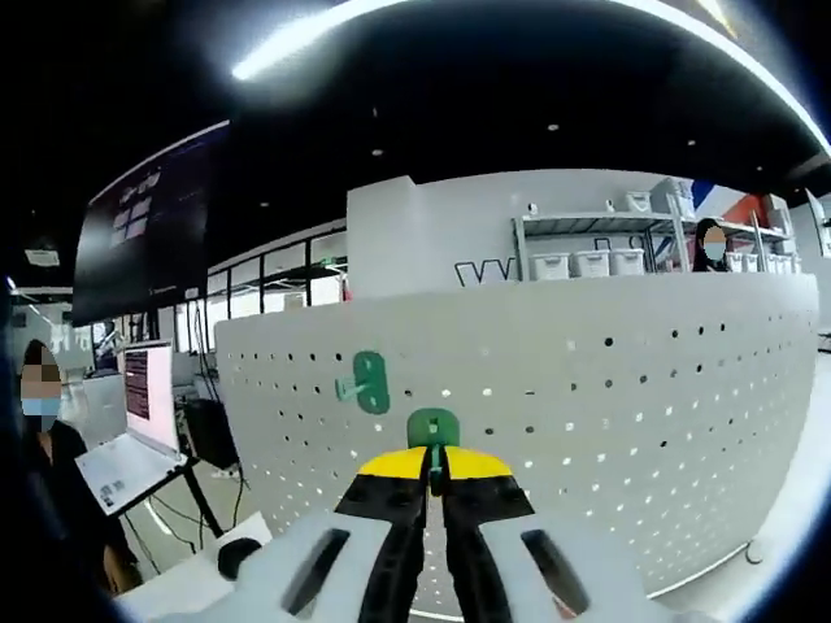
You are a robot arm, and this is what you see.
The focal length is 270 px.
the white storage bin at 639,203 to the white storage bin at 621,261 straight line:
65 cm.
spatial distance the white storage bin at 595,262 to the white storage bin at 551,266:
39 cm.
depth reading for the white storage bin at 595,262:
185 cm.
